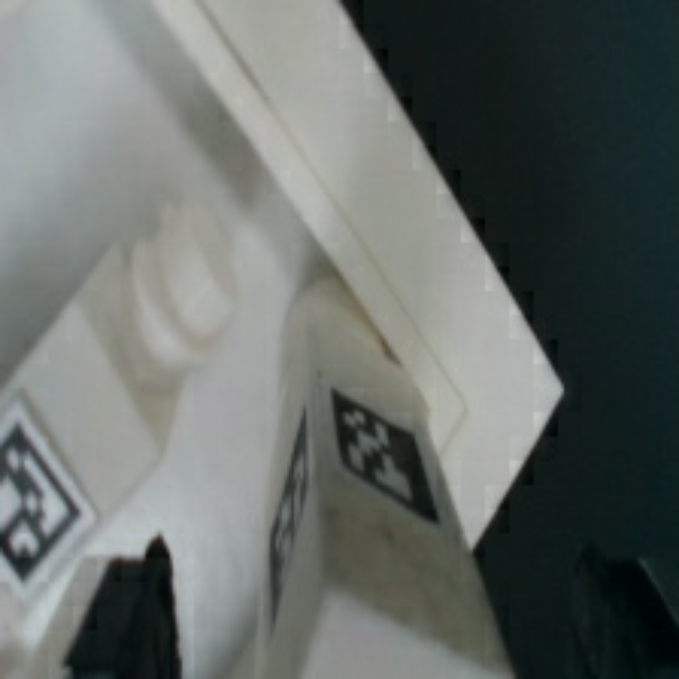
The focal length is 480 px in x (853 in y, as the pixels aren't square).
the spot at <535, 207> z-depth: 15.4 centimeters
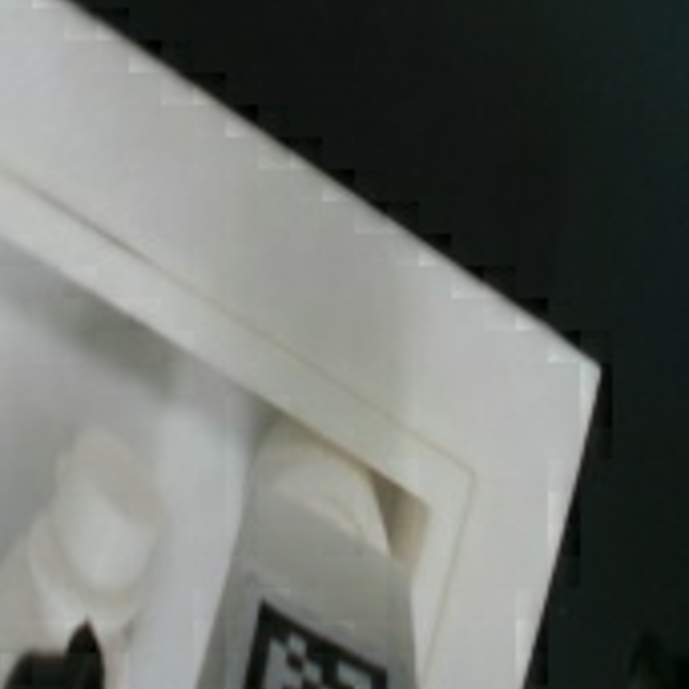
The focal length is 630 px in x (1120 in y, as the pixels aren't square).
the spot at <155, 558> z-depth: 15.3 centimeters
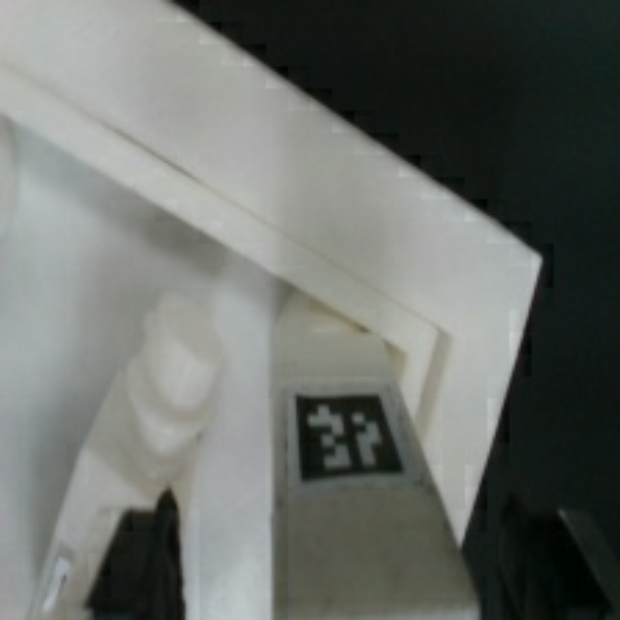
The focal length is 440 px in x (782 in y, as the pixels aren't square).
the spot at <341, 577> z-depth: 7.1 centimeters
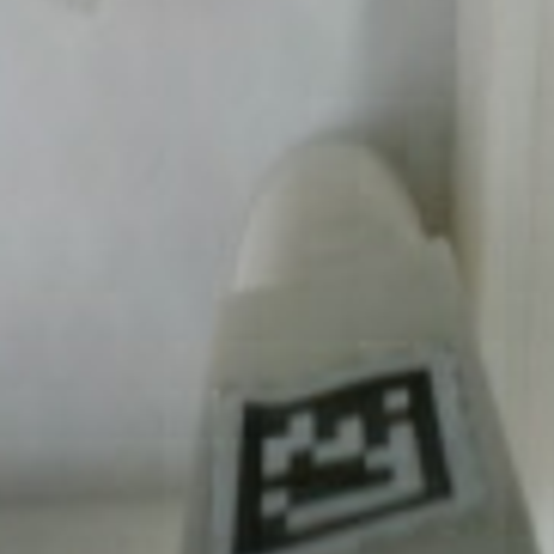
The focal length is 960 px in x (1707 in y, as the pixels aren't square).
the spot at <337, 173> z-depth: 14.5 centimeters
